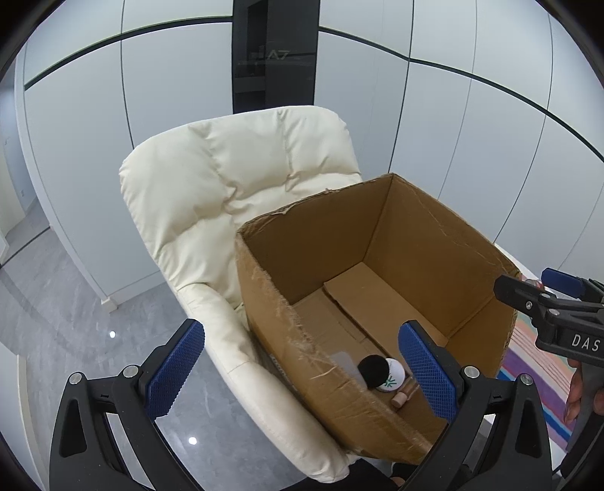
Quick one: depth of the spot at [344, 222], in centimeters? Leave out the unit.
34.7
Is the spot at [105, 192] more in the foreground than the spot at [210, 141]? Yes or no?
No
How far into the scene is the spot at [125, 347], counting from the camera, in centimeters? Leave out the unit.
69.2
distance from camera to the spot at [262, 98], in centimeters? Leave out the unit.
72.2
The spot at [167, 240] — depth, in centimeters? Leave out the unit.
30.0
